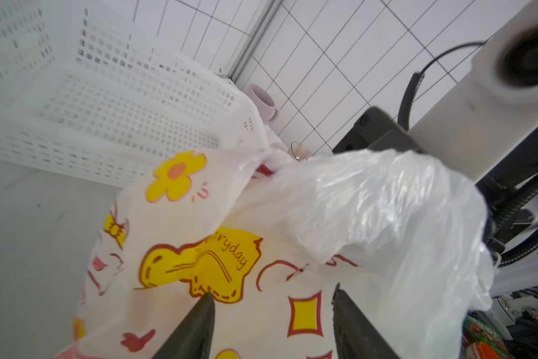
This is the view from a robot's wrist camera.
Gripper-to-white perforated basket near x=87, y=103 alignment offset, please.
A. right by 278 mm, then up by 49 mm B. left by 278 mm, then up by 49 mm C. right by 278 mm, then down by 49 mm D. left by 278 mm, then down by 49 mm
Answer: B
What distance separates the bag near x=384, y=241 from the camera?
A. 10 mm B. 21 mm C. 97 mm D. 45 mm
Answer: C
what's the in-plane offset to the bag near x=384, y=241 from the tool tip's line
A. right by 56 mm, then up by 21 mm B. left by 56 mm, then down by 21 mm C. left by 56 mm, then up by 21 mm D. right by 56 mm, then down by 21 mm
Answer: A
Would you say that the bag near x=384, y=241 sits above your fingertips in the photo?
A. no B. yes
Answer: B
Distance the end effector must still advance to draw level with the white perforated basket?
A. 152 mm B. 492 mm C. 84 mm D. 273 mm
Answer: D
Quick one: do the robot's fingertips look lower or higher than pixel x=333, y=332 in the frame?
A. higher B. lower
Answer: A
